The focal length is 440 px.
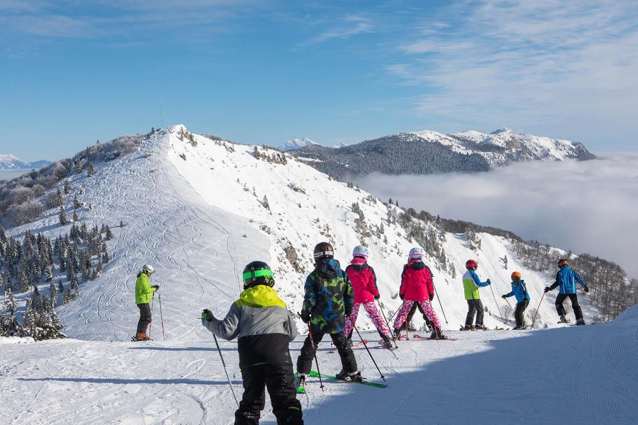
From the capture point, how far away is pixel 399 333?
10758mm

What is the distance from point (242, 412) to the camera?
481cm

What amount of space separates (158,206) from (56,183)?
27.1m

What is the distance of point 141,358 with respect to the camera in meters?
9.59

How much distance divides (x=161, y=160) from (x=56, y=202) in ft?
38.9

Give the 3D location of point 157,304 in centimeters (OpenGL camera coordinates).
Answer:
(-744, -425, -2033)

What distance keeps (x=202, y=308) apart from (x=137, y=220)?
17.7m

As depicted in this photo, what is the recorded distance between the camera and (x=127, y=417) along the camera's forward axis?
6199 mm

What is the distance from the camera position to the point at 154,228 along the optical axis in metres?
31.8

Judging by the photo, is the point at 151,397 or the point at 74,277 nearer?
the point at 151,397

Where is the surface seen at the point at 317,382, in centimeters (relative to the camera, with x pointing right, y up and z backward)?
(-2, -282, -728)

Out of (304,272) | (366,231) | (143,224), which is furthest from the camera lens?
(366,231)

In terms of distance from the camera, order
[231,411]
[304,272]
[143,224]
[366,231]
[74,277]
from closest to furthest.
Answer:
[231,411]
[74,277]
[143,224]
[304,272]
[366,231]

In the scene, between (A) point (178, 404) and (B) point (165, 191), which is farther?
(B) point (165, 191)

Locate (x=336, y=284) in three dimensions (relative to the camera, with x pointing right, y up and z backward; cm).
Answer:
(28, -114, -694)

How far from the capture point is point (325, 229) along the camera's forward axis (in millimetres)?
65375

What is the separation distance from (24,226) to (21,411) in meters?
41.7

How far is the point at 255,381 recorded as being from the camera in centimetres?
478

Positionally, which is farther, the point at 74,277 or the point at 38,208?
the point at 38,208

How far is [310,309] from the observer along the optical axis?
693 cm

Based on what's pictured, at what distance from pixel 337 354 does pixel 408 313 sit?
7.54 ft

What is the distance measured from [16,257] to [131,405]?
34.7 meters

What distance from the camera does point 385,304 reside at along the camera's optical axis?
52.3 m
